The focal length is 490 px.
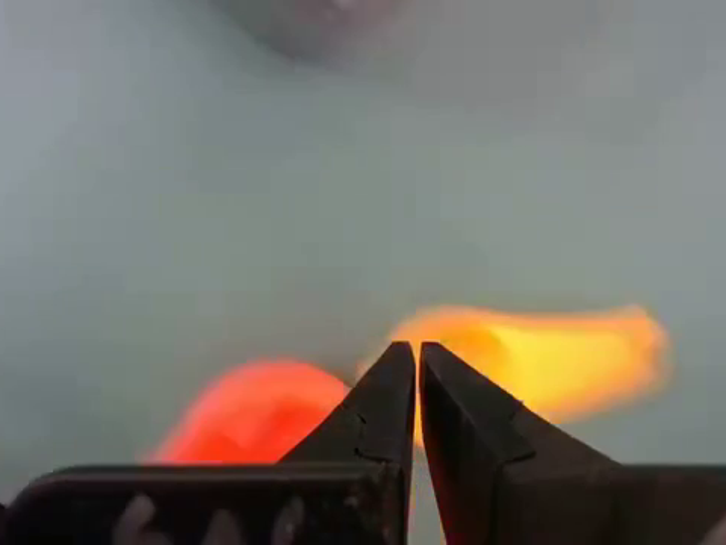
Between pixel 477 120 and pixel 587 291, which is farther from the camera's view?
pixel 587 291

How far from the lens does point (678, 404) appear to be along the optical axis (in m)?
0.232

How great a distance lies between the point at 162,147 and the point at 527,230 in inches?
5.69

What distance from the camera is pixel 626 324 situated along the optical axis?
21.6cm

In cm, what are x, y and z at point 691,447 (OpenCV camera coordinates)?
(16.4, 8.7, 23.8)

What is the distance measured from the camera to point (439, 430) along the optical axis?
0.083 metres

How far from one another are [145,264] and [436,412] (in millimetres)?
137

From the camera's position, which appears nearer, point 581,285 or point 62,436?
point 62,436

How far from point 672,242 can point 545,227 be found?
0.063 meters

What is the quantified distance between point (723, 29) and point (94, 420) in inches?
11.73

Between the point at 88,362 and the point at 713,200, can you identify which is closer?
the point at 88,362

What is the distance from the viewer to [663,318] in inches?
8.69

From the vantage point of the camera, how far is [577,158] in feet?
0.655

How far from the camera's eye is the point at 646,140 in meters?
0.203

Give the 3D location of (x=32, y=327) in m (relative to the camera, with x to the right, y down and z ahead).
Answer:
(-0.120, 0.020, 0.179)

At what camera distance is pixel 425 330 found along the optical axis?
20.4 cm

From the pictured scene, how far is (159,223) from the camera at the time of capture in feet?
0.589
